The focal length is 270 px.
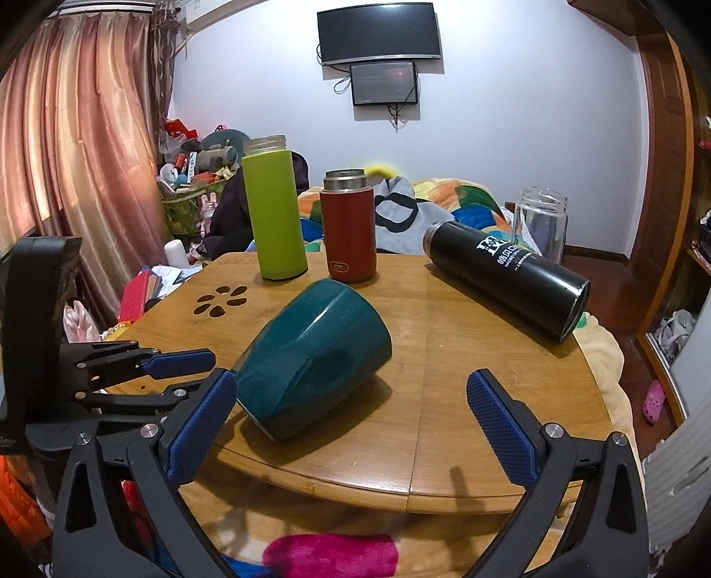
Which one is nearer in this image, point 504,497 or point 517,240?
point 504,497

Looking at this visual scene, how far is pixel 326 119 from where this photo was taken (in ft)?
5.06

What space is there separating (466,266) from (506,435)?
23.0 centimetres

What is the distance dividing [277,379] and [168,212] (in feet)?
6.82

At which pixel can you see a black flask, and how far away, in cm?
(507, 278), 22.9 cm

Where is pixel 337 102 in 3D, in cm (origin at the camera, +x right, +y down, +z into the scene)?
(-7.3, -124.4, 145.4)

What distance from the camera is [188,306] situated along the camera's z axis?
0.31m

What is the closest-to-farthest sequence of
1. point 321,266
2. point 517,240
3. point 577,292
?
point 577,292
point 517,240
point 321,266

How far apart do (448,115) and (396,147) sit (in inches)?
15.95

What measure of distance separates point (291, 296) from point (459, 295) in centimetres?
18.8

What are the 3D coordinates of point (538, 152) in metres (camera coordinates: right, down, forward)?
(1.240, -0.937, 1.300)

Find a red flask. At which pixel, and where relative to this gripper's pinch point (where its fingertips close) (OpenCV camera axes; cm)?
[349,227], offset (-0.1, -11.0, 16.1)

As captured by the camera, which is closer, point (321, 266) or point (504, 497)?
point (504, 497)

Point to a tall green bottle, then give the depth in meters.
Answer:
(274, 209), 0.305 meters

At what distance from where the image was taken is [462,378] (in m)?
0.19

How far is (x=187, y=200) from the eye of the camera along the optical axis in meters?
1.55

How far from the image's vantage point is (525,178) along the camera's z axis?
4.711ft

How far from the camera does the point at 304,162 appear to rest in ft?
3.61

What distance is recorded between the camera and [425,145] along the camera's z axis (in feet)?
4.96

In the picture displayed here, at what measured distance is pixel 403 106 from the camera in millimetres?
1391

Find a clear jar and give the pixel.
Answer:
[540, 222]
